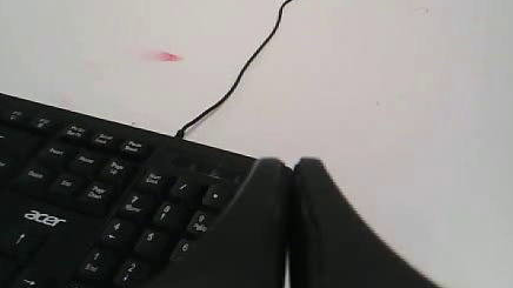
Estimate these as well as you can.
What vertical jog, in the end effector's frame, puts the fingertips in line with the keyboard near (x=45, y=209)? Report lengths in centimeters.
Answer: Move 9.5 centimeters down.
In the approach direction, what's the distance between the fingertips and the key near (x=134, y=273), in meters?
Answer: Still 0.116 meters.
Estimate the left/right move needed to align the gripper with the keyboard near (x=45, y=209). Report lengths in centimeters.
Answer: Something like 11.8 centimeters to the left.
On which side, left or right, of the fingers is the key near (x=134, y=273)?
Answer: Left for the key near (x=134, y=273).
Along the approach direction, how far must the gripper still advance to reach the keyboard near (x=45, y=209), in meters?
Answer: I'd say 0.149 meters.
